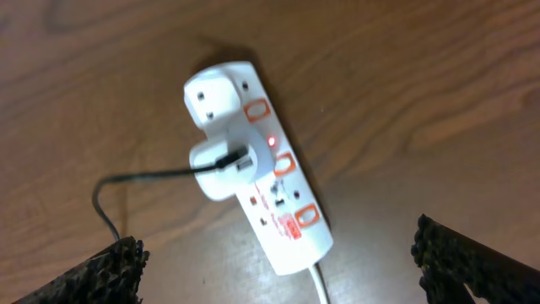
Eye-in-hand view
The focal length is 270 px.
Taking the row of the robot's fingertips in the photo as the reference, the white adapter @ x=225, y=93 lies above it.
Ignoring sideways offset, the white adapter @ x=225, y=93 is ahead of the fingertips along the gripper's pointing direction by 17.0 cm.
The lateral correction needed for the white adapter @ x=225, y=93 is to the left.
